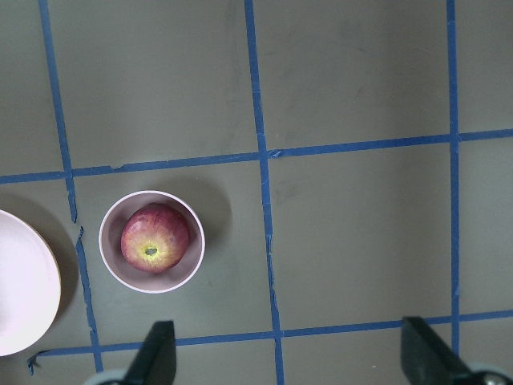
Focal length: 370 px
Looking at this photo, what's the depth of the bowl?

42.9 centimetres

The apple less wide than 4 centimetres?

no

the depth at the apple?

40.7 centimetres

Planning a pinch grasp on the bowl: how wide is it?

12.0 centimetres

